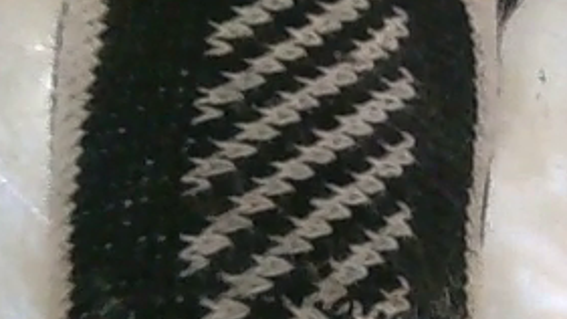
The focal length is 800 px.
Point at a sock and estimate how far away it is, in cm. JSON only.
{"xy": [273, 101], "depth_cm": 7.7}
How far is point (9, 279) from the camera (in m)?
0.114
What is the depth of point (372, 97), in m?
0.081
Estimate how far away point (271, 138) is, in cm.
7.6
